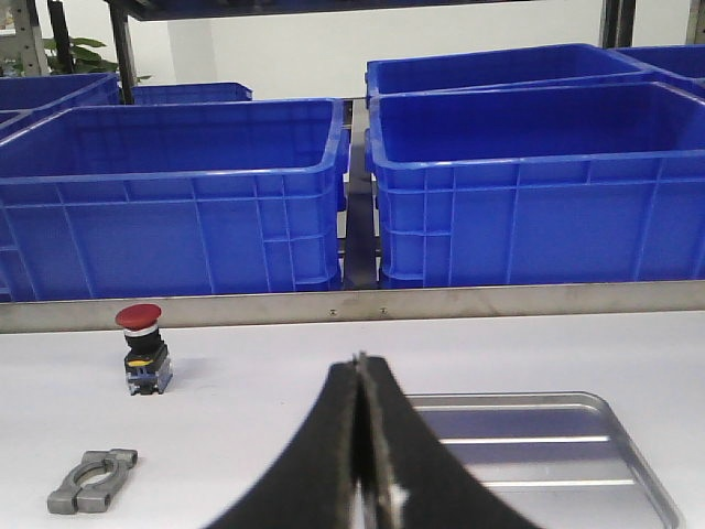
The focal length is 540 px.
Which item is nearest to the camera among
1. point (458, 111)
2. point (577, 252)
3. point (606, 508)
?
point (606, 508)

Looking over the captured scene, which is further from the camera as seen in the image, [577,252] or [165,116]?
[165,116]

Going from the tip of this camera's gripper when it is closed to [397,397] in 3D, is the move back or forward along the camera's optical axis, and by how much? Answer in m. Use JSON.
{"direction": "back", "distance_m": 0.022}

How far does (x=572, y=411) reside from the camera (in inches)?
17.05

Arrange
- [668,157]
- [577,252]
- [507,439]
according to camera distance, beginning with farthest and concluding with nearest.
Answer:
[577,252] → [668,157] → [507,439]

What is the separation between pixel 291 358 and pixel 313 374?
0.039 meters

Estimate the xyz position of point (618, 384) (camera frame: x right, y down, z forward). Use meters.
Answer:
(0.231, 0.113, 0.470)

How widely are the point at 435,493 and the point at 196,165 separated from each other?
2.758ft

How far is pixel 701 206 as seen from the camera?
1.795ft

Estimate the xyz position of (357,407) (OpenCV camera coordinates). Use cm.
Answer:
(0.1, 2.6, 9.1)

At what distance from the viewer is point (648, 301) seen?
586 mm

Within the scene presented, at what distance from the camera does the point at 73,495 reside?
14.33 inches

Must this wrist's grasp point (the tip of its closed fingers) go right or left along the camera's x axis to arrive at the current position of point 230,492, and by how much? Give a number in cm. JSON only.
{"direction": "left", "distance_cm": 8.4}

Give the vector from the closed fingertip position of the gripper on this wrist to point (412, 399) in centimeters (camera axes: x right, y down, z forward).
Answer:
(4.9, 9.0, 33.2)

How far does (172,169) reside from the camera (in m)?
0.857

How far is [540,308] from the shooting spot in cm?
59.4

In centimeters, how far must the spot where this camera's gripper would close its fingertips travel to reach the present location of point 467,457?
30.9

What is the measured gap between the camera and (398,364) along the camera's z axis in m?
0.516

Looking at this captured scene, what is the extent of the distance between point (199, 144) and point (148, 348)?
440 mm

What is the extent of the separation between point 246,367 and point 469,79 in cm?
78.3

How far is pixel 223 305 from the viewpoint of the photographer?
607mm

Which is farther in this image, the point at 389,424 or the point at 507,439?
the point at 507,439

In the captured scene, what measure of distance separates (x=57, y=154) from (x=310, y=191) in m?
0.451

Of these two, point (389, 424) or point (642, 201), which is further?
point (642, 201)

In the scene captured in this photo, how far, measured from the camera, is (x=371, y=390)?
0.316ft

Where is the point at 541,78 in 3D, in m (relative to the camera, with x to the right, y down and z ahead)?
(0.376, -0.338, 1.068)

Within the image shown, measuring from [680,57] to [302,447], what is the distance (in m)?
1.206
